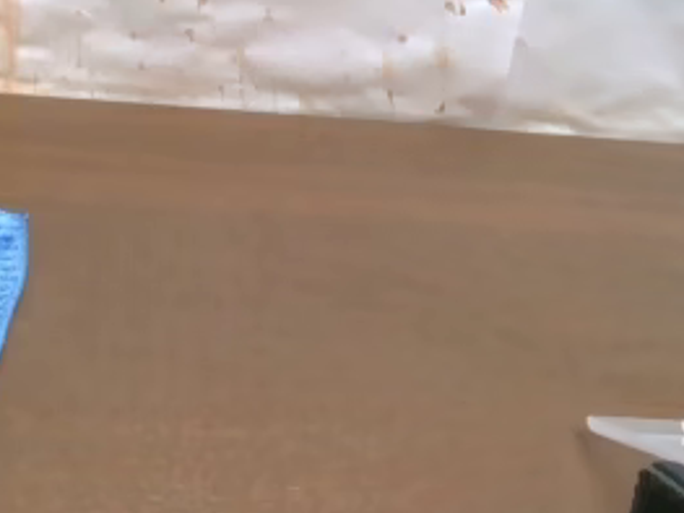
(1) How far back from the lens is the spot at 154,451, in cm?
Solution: From the lens, the spot at 154,451 is about 32.6 cm away.
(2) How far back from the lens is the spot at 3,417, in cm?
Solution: From the lens, the spot at 3,417 is about 32.2 cm away.
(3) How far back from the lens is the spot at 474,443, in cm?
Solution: From the lens, the spot at 474,443 is about 37.0 cm away.
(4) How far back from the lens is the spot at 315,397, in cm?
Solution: From the lens, the spot at 315,397 is about 37.3 cm away.
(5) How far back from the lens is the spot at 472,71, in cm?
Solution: From the lens, the spot at 472,71 is about 64.0 cm away.
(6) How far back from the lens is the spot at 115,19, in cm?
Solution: From the lens, the spot at 115,19 is about 56.9 cm away.
